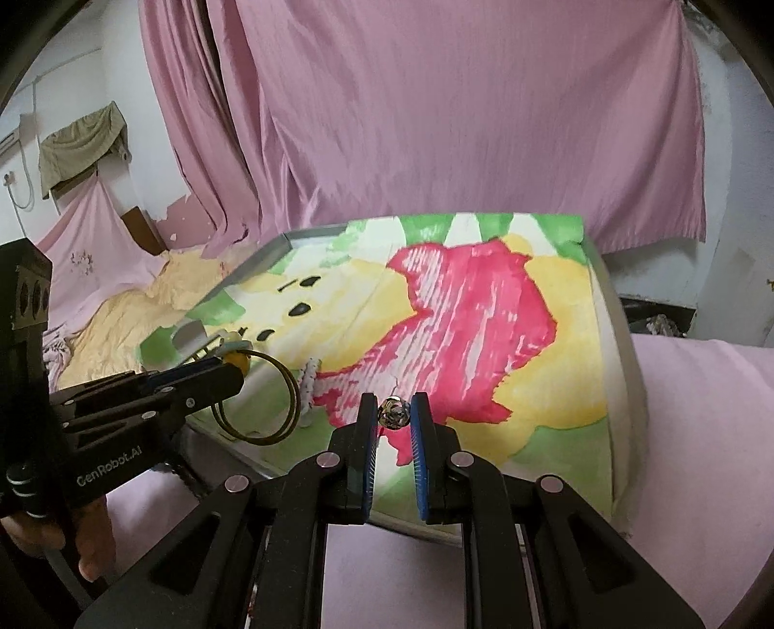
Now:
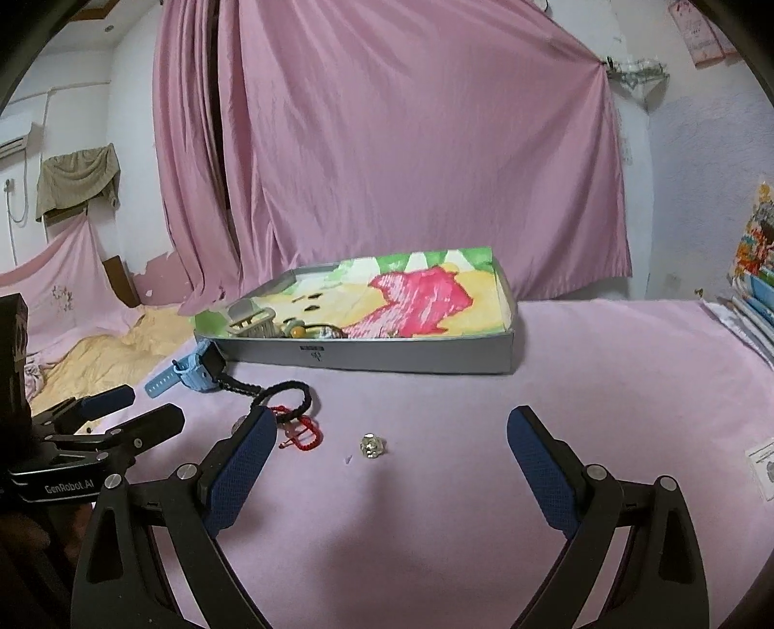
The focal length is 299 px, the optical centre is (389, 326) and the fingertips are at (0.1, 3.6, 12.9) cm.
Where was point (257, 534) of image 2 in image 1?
out of view
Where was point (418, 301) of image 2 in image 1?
[464, 313]
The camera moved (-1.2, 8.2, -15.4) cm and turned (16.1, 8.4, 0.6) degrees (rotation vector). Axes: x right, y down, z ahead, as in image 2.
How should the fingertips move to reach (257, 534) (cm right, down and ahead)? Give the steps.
In image 1: out of view, so can't triangulate
Depth by eye ≈ 12.1 cm
Right of the camera ≈ -7.1 cm
Down from the camera ≈ 11.3 cm
Offset = (right, down, depth) - fingertips = (-7.1, 11.3, 12.1) - (0.1, 3.6, 12.9) = (-7.2, 7.7, -0.8) cm
Between the fingers? no
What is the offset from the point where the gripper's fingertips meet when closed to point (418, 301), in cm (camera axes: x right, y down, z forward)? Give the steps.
In image 1: (464, 313)
Lens distortion: small
Without the rotation = (464, 313) rotated by (-16.1, -8.4, -0.6) degrees = (420, 397)
Shift in y = 397 - 301 = 96 px
Pixels from centre = 397 - 326 = 71 px
Depth = (focal length · move down - pixels from centre · move ahead) / shift = (299 · 8.2 - 71 · (-15.4)) / 96 = (2451.8 - (-1093.4)) / 96 = 3545.2 / 96 = 36.9 cm
Right of the camera = (x - centre x) · depth / focal length = (418 - 389) · 36.9 / 299 = 3.6 cm
Down from the camera = (y - centre y) · depth / focal length = (301 - 326) · 36.9 / 299 = -3.1 cm
Offset = (right, down, depth) - fingertips = (3.6, -3.1, 36.9) - (0.1, 3.6, 12.9) = (3.5, -6.7, 24.0) cm
Between the fingers? no
